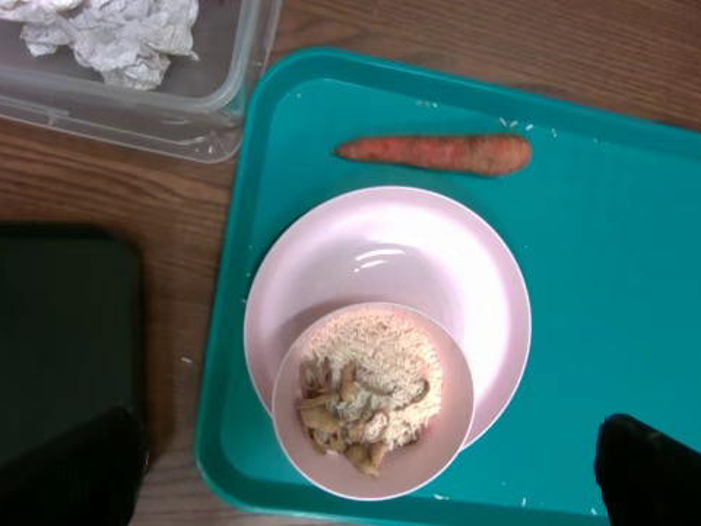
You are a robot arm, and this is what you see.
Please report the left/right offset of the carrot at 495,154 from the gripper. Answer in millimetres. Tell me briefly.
From here, 77 millimetres to the right.
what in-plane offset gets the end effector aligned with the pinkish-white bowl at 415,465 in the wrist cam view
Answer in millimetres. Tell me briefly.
Shift 28 millimetres to the right and 176 millimetres down.
